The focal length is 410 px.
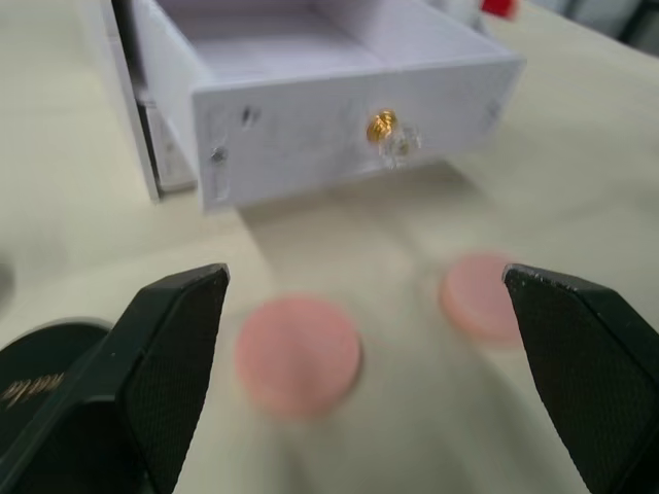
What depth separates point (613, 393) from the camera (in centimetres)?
6.4

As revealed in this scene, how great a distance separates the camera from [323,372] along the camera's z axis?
175 millimetres

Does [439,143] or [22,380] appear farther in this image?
[439,143]

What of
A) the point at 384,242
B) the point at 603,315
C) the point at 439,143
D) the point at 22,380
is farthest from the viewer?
the point at 384,242

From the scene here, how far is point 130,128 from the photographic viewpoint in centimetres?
22.2

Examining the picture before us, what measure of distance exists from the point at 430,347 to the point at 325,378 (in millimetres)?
56

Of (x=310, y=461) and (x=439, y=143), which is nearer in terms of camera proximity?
(x=310, y=461)

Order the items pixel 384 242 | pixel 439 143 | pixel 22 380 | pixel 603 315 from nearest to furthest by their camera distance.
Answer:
pixel 603 315 → pixel 22 380 → pixel 439 143 → pixel 384 242

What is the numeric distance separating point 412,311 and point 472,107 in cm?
10.4

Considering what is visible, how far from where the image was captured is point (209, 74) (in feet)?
0.424

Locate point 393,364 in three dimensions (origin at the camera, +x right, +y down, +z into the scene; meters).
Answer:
(0.030, 0.055, 0.187)

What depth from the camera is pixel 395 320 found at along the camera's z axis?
0.207m

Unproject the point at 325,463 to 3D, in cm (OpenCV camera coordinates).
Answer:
(-0.1, 8.3, 15.3)

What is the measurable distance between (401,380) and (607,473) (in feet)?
0.394

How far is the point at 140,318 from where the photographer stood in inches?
2.61

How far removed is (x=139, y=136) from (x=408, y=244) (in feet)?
0.539

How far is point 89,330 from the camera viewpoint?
167 millimetres

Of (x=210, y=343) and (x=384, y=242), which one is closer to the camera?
(x=210, y=343)

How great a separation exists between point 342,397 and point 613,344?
12.6 cm

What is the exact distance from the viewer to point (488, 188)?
0.988 ft

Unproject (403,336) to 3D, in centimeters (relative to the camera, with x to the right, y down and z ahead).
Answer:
(3.7, 4.5, 20.0)

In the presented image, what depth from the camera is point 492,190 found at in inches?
11.79
